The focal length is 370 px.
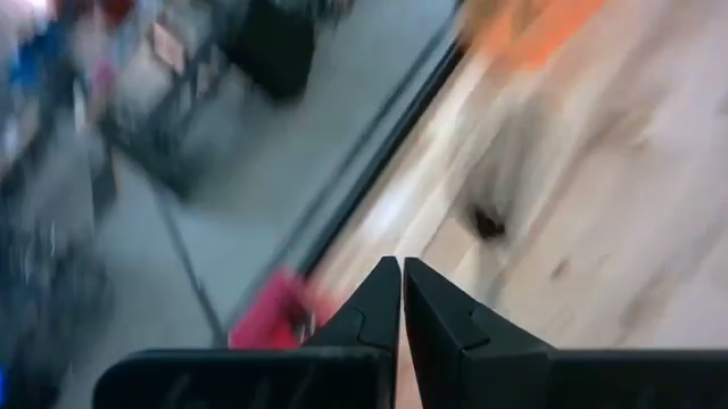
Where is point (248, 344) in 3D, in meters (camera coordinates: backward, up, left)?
(-0.508, -0.190, 0.164)

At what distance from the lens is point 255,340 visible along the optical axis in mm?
513

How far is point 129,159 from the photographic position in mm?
2496

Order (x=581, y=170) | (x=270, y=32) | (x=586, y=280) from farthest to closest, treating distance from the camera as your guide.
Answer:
(x=270, y=32) > (x=581, y=170) > (x=586, y=280)

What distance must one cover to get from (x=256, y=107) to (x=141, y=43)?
80.0 cm

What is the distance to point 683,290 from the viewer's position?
0.299m

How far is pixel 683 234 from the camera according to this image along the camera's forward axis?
315 millimetres

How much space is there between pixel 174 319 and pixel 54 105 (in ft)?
6.829

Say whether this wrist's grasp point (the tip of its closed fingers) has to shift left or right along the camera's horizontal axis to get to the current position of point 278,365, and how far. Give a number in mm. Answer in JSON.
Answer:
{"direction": "left", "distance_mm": 19}

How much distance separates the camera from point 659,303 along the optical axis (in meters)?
0.304

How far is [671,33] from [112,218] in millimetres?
3981

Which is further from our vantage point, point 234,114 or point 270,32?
point 234,114

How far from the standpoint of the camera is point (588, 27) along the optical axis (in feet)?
1.509

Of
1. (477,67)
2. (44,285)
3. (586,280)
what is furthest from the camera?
(44,285)

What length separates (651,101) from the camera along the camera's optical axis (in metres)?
0.379

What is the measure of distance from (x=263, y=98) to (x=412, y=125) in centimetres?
220.0

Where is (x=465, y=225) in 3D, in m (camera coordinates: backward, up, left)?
(-0.436, -0.021, -0.116)

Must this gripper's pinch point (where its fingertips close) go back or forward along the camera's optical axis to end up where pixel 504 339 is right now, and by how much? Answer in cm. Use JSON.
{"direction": "back", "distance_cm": 4.9}

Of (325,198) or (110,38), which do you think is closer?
(325,198)

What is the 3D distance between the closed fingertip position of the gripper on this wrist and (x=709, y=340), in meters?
0.313

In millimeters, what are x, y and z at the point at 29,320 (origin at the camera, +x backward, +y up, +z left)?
(-2715, -843, 2518)

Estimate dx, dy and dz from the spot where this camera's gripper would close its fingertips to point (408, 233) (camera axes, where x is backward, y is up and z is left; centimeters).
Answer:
(-36.6, -1.4, -4.4)

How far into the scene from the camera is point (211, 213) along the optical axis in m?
2.447

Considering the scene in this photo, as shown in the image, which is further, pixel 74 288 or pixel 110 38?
pixel 74 288

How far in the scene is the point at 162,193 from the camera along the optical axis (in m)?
2.993

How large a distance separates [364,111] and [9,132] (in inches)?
116.79

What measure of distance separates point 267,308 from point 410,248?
0.212 meters
